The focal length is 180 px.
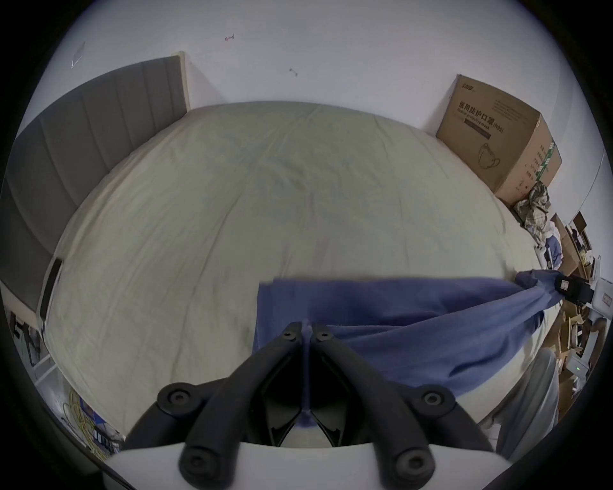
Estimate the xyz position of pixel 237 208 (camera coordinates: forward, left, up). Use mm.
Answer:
(241, 99, 52)

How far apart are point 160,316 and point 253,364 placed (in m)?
0.158

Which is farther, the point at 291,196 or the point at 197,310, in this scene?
the point at 291,196

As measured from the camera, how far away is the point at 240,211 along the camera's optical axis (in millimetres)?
239

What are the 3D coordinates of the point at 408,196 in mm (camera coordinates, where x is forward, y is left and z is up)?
(310, -198, 96)

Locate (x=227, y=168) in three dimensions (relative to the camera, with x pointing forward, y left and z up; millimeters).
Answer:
(302, 150, 147)

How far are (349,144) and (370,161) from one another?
0.297 ft

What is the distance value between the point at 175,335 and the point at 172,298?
0.136ft

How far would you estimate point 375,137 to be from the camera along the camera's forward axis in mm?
501

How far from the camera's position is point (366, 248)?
224 millimetres

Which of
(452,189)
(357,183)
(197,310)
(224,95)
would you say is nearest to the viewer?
(197,310)

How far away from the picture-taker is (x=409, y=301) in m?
0.180

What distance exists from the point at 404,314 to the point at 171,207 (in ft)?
1.175

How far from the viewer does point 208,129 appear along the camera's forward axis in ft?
1.442

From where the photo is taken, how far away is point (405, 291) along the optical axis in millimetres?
188

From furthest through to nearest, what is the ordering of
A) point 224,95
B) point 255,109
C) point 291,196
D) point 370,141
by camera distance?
1. point 224,95
2. point 255,109
3. point 370,141
4. point 291,196

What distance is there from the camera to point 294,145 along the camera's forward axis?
14.86 inches

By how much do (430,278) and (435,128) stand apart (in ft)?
3.950

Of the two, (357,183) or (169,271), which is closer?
(169,271)

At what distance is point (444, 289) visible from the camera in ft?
0.627

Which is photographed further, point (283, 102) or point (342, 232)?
point (283, 102)

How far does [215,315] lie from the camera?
0.156m

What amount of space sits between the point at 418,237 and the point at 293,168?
0.809 ft
